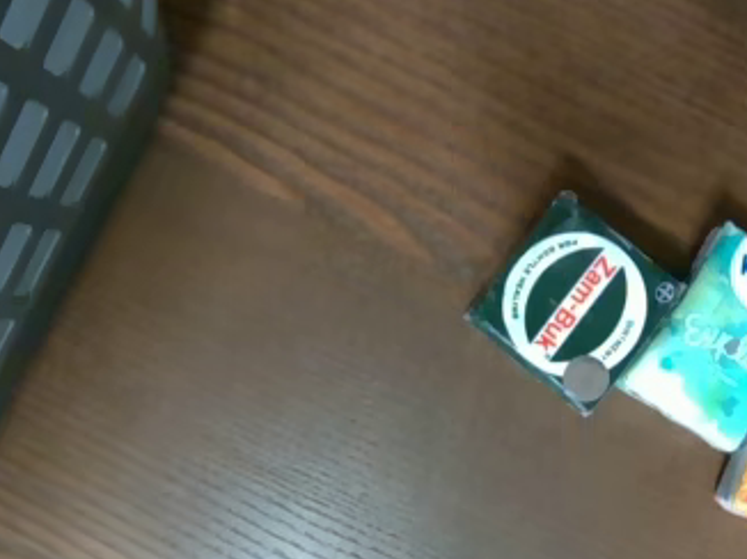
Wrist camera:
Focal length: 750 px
After spinning the image a full circle, would the teal tissue pack lie right or left of centre?
Options: right | left
-> right
Suppose the arm on whichever side of the frame is closer handles the dark green box located at column 576, row 303. Is that the left-side arm?
Options: no | yes
-> no
Sliding the dark green box located at column 576, row 303 straight sideways out of the frame, which way is the shorter trip, left or right?
Options: left | right
-> right
